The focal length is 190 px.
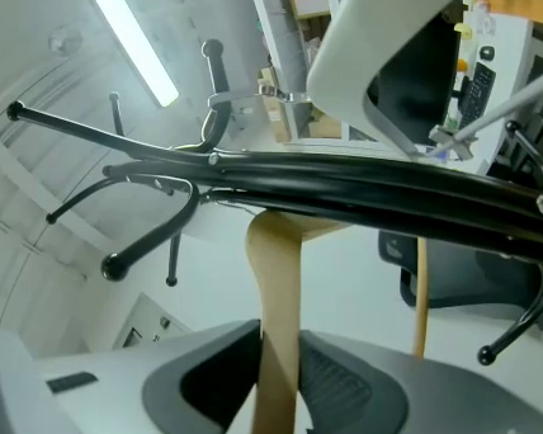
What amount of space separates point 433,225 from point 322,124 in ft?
5.038

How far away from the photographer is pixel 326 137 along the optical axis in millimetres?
1490

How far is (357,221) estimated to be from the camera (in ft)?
0.417

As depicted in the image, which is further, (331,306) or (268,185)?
(331,306)

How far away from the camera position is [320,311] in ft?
2.070

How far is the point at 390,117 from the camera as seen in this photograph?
3.040 feet

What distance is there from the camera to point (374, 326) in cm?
54.1

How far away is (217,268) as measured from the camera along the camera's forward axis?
2.856 ft

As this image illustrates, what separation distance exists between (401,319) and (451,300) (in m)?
0.185

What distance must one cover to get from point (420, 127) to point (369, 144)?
474 millimetres

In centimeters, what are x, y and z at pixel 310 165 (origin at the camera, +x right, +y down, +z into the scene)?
(2.7, -3.7, 13.3)

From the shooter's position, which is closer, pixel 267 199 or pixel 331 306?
pixel 267 199

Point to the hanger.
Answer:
[272,386]

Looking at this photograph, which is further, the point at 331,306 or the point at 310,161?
the point at 331,306

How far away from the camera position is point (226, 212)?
1336 millimetres

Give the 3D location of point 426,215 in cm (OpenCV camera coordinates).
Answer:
(9.8, -0.2, 10.0)

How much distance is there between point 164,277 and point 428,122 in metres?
1.685

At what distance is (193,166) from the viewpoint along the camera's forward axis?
6.90 inches
